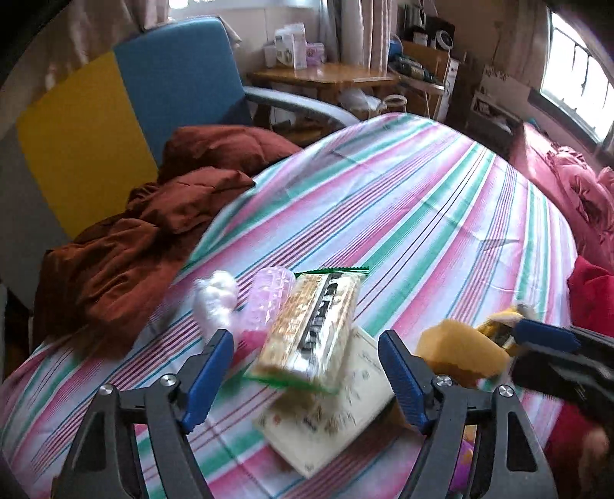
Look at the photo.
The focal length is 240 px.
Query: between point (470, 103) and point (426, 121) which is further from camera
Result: Point (470, 103).
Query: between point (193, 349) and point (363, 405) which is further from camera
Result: Point (193, 349).
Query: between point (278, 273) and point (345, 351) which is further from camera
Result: Point (278, 273).
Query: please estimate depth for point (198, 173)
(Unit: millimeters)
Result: About 282 mm.
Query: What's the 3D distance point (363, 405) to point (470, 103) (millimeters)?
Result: About 2545 mm.
